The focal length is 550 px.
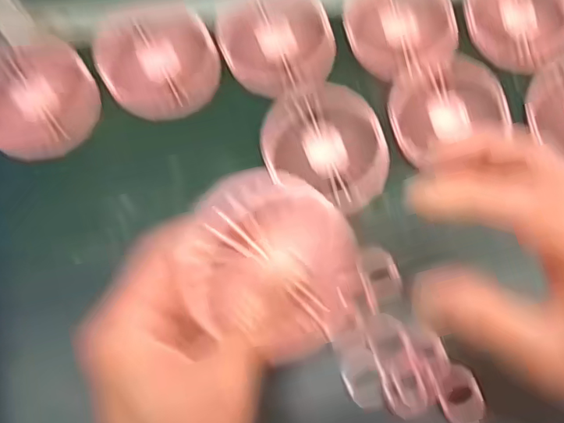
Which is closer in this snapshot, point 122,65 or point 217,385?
point 217,385

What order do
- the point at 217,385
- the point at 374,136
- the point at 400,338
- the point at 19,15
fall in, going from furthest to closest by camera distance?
the point at 19,15 > the point at 374,136 > the point at 400,338 > the point at 217,385

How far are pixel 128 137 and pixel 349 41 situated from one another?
0.189m

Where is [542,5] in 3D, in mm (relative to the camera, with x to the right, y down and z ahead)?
(213, -168, 423)

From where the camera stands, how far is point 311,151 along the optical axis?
405 mm

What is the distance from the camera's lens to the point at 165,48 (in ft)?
1.444

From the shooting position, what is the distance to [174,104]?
1.428 feet

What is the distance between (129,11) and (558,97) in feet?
1.137

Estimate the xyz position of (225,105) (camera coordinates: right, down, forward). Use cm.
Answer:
(-4.4, -8.3, 43.3)

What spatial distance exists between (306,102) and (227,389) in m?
0.237

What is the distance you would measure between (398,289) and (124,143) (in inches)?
9.17

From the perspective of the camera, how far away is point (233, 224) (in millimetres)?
261

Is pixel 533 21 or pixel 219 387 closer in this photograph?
pixel 219 387

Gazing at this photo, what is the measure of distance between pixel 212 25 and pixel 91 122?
122 mm

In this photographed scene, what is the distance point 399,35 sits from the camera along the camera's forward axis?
42.7 cm

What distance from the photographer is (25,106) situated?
434 millimetres

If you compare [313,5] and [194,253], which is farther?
[313,5]

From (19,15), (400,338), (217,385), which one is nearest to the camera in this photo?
(217,385)

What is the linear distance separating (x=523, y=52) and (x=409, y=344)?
0.813ft

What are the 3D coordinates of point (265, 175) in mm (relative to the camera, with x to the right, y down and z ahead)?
(-8, -18, 269)

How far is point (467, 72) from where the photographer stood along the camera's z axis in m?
0.407

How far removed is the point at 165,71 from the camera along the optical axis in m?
0.437

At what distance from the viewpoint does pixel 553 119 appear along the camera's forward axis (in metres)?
0.395
